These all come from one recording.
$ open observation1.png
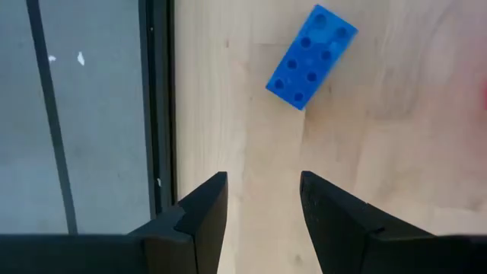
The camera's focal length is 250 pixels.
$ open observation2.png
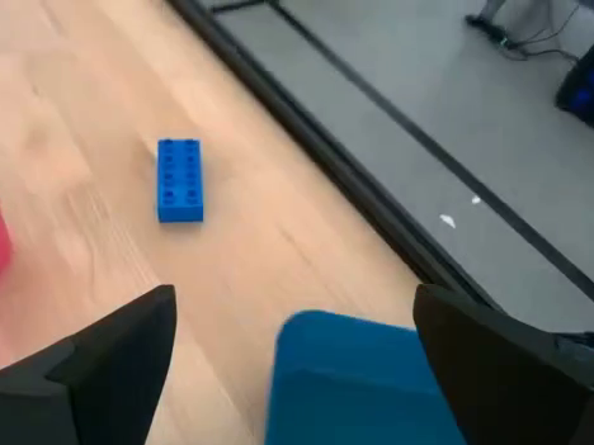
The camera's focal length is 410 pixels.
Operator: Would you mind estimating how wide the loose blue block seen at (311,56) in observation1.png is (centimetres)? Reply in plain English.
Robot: To grasp the loose blue block seen at (311,56) in observation1.png, the gripper must open about 3cm.
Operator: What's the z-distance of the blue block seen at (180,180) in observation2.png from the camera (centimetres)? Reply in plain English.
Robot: The camera's distance to the blue block seen at (180,180) in observation2.png comes out to 29cm.
